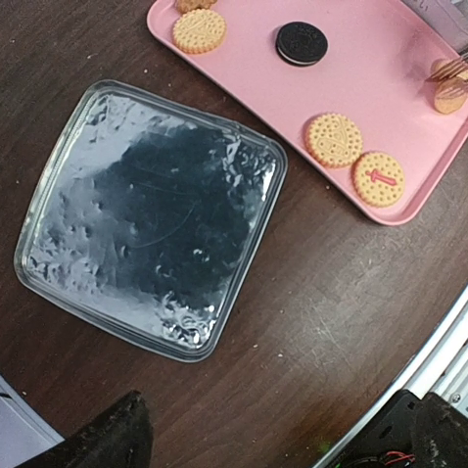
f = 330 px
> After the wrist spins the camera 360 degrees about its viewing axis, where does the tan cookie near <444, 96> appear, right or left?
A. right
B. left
A
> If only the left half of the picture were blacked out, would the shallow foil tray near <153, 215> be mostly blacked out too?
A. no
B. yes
B
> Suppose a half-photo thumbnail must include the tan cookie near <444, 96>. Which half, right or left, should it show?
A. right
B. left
A
